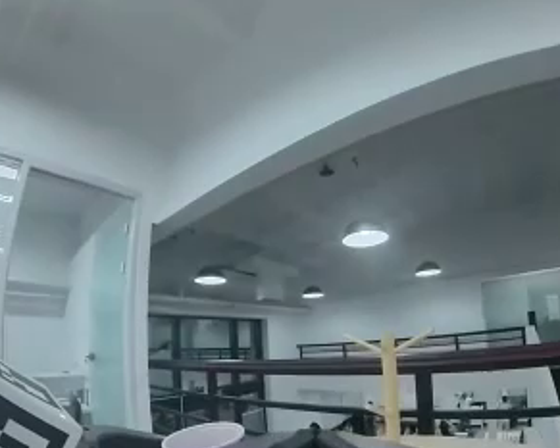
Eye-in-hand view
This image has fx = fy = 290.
> Relative to the camera, is point 330,131 farther off than point 164,225? (Y/N)
N
> From the camera's point of view, how much farther is point 353,37 than point 358,368 in centimeters? No need to be exact. Answer in a sentence.
The depth gap between point 358,368 and the farther point 353,37 is 60 cm.
> How far is point 199,206 from me, looking through this camera in centimeters? No need to be exact. Tell me briefly.
The image puts point 199,206 at a depth of 230 cm.
> Of point 285,366 and point 235,185, which lies nearer to the camera? Answer in a sentence.
Of point 285,366 and point 235,185, the shallower in depth is point 285,366.
> How far does point 199,206 sit from point 358,368 in centimeters? No need to be exact. Answer in a sentence.
In the real scene, point 358,368 and point 199,206 are separated by 172 cm, point to point.
